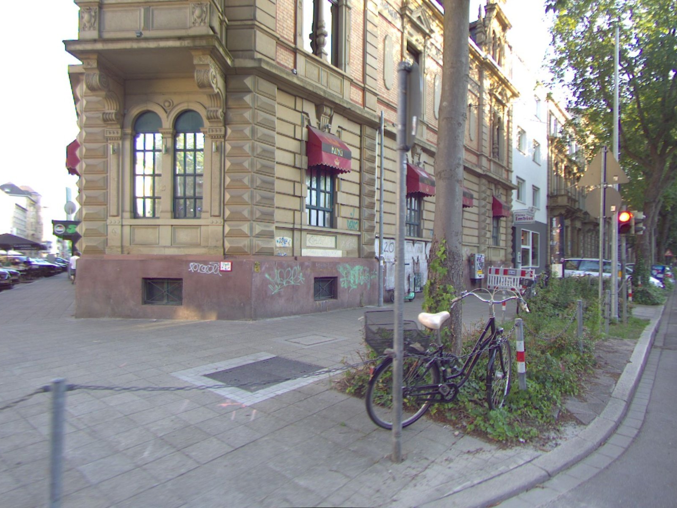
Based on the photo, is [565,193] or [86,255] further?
[565,193]

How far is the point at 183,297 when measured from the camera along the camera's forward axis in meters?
8.54

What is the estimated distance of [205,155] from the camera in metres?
8.65

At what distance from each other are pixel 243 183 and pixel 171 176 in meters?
1.65

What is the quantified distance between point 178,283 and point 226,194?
6.93 feet

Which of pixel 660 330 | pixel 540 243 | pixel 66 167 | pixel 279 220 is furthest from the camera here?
pixel 540 243

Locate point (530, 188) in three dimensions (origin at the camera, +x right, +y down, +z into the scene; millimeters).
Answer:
(12180, -3990, 26719)

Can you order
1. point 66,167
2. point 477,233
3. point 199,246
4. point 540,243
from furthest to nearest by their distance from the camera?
1. point 540,243
2. point 477,233
3. point 66,167
4. point 199,246

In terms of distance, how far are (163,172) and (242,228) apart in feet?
6.81

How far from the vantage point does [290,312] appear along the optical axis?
9347 mm

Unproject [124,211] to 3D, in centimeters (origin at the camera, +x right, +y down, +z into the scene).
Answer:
(-456, -86, 878)

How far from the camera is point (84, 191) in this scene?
8.71 meters

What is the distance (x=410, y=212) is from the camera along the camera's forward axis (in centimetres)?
1443

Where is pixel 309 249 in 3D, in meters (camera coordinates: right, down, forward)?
(-0.70, -0.12, 10.05)

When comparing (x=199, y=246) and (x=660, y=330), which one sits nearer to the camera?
(x=199, y=246)

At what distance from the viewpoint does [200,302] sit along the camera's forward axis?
8519mm

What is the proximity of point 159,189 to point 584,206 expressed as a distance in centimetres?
861

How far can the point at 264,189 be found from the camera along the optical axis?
889 centimetres

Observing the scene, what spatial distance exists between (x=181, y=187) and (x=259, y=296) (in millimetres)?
2781

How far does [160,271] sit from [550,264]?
11552 mm

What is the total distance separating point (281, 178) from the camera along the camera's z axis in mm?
9403

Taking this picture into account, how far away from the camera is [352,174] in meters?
11.5
